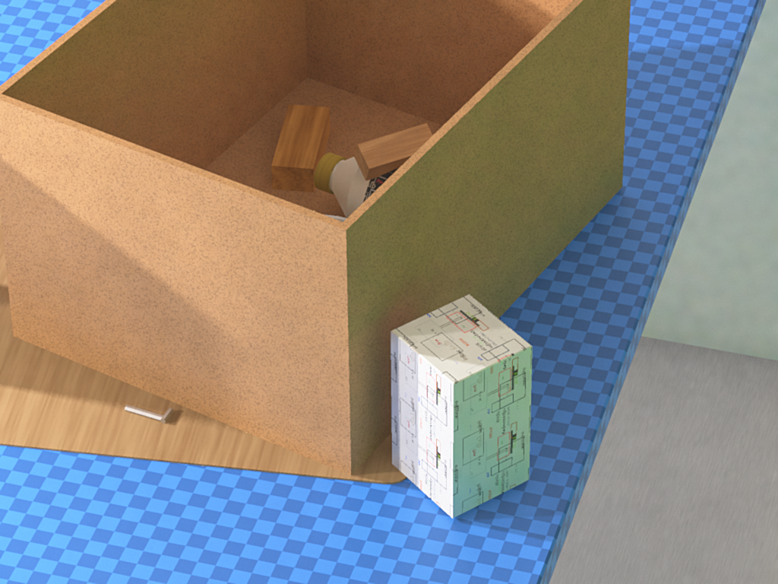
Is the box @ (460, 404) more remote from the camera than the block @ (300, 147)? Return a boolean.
False
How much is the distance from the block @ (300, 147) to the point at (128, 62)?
Around 20 cm.
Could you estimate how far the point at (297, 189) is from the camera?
It's roughly 258 cm from the lens.
